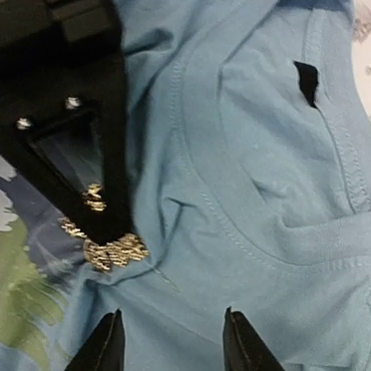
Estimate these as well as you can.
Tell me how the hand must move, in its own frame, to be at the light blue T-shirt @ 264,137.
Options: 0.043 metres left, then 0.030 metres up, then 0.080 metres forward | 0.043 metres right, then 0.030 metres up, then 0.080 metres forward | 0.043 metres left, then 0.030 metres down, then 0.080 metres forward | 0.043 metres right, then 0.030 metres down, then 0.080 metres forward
0.043 metres right, then 0.030 metres up, then 0.080 metres forward
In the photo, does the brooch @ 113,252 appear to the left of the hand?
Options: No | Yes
Yes
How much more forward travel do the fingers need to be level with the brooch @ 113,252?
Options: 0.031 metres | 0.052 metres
0.052 metres
